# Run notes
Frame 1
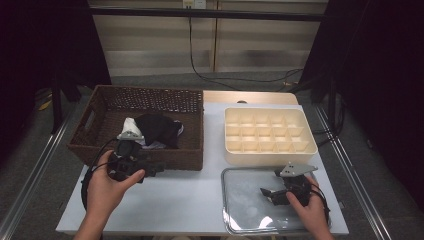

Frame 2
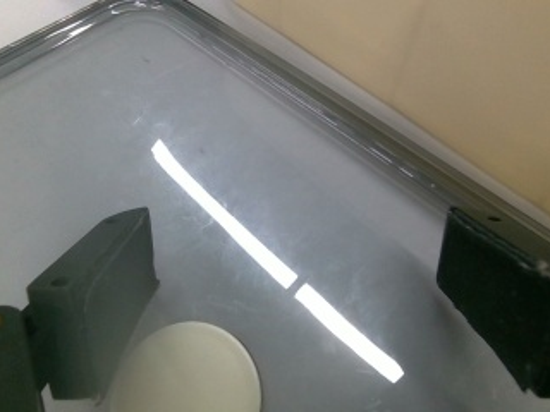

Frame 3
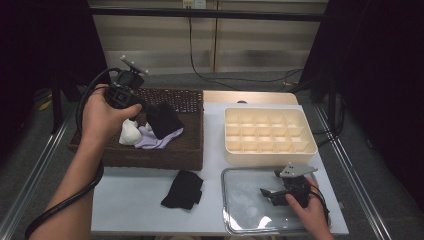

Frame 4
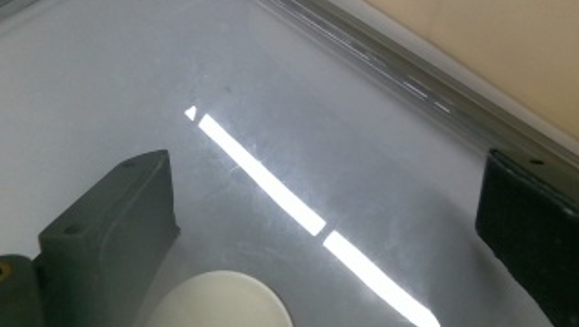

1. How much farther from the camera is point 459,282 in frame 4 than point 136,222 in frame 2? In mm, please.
20 mm.
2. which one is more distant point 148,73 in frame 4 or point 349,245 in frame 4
Point 148,73 in frame 4.
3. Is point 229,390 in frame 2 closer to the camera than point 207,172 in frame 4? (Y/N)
Y.
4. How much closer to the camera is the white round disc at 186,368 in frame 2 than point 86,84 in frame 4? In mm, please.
39 mm.
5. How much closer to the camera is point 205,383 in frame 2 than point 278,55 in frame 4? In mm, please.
45 mm.
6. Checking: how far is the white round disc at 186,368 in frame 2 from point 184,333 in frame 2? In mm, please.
8 mm.
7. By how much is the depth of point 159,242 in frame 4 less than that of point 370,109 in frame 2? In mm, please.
54 mm.
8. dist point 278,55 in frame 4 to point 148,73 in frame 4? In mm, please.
44 mm.
